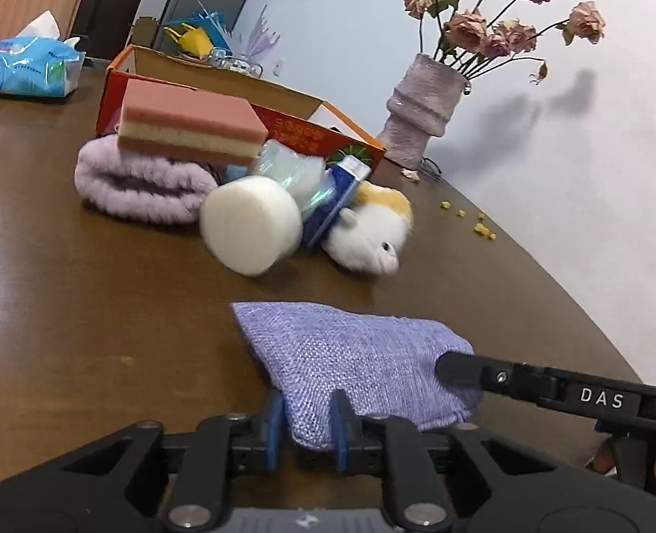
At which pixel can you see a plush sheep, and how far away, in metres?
(373, 240), 0.314 metres

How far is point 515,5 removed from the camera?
793 mm

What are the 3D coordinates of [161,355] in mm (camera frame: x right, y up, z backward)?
(-80, -42, -177)

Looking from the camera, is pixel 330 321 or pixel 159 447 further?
pixel 330 321

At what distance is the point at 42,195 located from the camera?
0.230m

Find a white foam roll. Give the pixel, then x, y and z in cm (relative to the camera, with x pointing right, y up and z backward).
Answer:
(252, 224), at (-4.5, 2.6, -24.1)

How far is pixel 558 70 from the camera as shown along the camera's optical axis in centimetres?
71.2

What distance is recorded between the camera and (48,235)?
0.662 ft

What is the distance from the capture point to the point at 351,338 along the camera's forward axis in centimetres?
18.6

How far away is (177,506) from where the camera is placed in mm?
56

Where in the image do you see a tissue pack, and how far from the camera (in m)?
[26,68], 0.322 m

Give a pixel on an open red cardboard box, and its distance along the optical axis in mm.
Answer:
(301, 124), 411 mm

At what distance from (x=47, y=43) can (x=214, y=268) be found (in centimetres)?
38.6

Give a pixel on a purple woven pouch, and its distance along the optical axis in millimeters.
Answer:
[354,355], 177 millimeters

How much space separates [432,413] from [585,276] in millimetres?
658

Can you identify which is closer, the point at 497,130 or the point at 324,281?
the point at 324,281

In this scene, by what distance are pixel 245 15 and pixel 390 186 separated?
2.611m

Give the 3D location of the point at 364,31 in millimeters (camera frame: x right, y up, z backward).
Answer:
(147, 900, -1343)

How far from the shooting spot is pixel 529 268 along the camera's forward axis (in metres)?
0.660

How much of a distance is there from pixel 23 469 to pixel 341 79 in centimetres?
156.3

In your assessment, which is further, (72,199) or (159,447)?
(72,199)

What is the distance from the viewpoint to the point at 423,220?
560 millimetres

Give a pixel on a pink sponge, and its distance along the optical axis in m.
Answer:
(188, 124), 0.236 m
